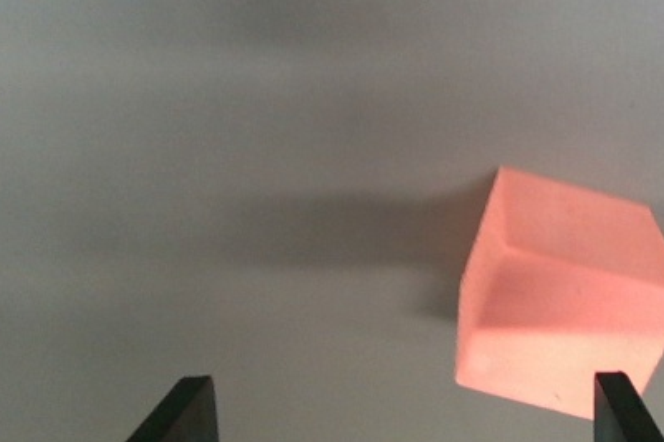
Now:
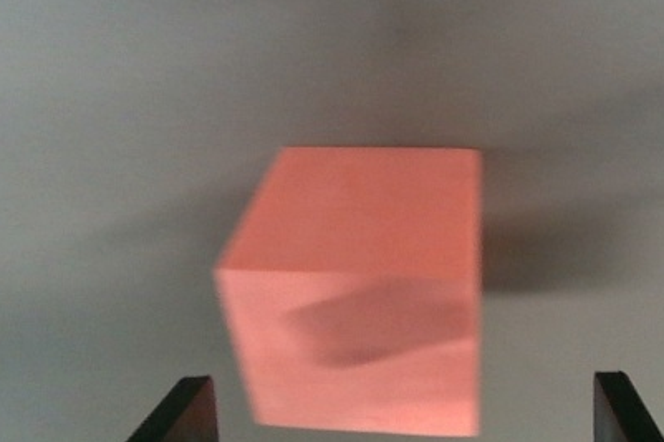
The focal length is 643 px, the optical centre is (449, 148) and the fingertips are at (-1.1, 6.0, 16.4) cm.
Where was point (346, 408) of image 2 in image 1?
[542, 381]
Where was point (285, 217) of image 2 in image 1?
[528, 219]
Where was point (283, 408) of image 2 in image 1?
[485, 372]
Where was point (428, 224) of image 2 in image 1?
[638, 253]
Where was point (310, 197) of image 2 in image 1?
[540, 210]
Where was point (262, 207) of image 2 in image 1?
[505, 207]
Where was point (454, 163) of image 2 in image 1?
[638, 214]
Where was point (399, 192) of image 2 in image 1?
[607, 224]
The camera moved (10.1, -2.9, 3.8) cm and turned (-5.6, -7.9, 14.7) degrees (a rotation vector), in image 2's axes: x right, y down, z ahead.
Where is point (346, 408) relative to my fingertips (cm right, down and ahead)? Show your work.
In image 1: (542, 381)
Lens distortion: small
Corrected for the turn = (542, 381) rotated by (5.6, 7.9, -14.7) degrees = (679, 277)
Shift in x = 679 - 346 = 333 px
Pixels from centre = 679 - 449 = 230 px
Depth = (focal length * move right - pixels from centre * move ahead) / shift = (643 * 10.1 - 230 * 3.8) / 333 = (6494.3 - 874) / 333 = 5620.3 / 333 = 16.9 cm
Right of the camera = (x - centre x) * depth / focal length = (346 - 449) * 16.9 / 643 = -2.7 cm
Down from the camera = (y - centre y) * depth / focal length = (408 - 148) * 16.9 / 643 = 6.8 cm
Offset = (right, down, depth) - fingertips = (-2.7, 6.8, 16.9) - (-1.1, 6.0, 16.4) = (-1.6, 0.8, 0.5) cm
Would closing now pinch that exact spot? yes
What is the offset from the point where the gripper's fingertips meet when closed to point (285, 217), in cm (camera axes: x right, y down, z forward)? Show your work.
In image 1: (528, 219)
Lens distortion: small
Corrected for the turn = (528, 219) rotated by (5.6, 7.9, -14.7) degrees = (627, 123)
Shift in x = 627 - 285 = 342 px
Pixels from centre = 627 - 449 = 178 px
Depth = (focal length * move right - pixels from centre * move ahead) / shift = (643 * 10.1 - 178 * 3.8) / 342 = (6494.3 - 676.4) / 342 = 5817.9 / 342 = 17.0 cm
Right of the camera = (x - centre x) * depth / focal length = (285 - 449) * 17.0 / 643 = -4.3 cm
Down from the camera = (y - centre y) * depth / focal length = (217 - 148) * 17.0 / 643 = 1.8 cm
Offset = (right, down, depth) - fingertips = (-4.3, 1.8, 17.0) - (-1.1, 6.0, 16.4) = (-3.2, -4.2, 0.6) cm
Would closing now pinch that exact spot? no
